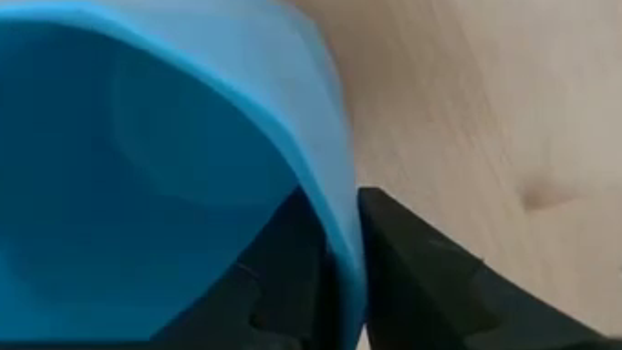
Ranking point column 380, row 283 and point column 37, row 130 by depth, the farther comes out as point column 37, row 130.
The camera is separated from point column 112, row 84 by 6.3 in.
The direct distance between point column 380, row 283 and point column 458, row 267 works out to 0.7 in.
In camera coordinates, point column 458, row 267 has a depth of 3.0 in.
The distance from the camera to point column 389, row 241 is 3.3 in.
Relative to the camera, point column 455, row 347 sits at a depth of 2.6 in.
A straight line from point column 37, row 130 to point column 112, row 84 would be 1.1 in long.
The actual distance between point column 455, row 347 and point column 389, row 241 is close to 0.9 in.
